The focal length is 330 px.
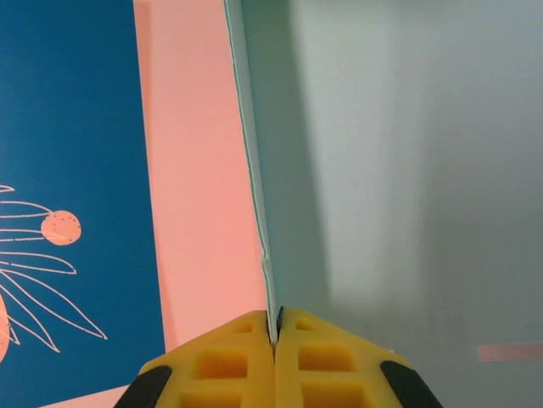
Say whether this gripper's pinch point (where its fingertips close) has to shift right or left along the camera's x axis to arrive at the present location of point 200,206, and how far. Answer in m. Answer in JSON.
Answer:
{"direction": "left", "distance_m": 0.083}

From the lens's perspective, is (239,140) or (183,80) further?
(239,140)

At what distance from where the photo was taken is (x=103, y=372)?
370mm

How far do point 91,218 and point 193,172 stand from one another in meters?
0.12

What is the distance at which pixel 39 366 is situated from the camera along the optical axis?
0.35 m

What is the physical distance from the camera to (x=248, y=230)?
0.40m

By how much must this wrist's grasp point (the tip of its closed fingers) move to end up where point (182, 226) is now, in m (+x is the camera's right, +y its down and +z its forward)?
(-0.102, -0.009, 0.283)

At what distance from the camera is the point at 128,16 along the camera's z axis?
33.2 cm

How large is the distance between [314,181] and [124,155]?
8.34 inches

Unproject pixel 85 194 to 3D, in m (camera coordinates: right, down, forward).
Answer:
(-0.192, -0.010, 0.341)

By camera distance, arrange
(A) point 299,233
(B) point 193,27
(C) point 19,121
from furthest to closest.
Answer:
1. (A) point 299,233
2. (B) point 193,27
3. (C) point 19,121

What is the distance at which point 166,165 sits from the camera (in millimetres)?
362

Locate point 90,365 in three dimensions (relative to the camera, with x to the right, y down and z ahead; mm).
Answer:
(-201, 178, 365)

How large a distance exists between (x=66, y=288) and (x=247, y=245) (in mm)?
198

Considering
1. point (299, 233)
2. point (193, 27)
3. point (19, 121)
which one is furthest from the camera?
point (299, 233)

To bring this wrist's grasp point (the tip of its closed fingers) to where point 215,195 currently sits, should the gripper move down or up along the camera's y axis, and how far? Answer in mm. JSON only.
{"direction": "up", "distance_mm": 44}

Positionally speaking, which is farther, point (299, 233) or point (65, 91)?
point (299, 233)

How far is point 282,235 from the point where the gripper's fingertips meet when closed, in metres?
0.32

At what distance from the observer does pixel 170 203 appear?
1.211 ft

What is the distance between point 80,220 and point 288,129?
25.1 cm

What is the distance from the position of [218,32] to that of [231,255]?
25.0 cm

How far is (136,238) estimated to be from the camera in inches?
14.28

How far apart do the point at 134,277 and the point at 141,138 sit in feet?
0.50

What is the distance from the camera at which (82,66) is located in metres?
0.32

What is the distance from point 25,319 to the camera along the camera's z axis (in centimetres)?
33.9

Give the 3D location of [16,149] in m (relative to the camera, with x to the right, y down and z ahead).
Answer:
(-0.245, -0.052, 0.317)

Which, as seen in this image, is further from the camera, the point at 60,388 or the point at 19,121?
the point at 60,388
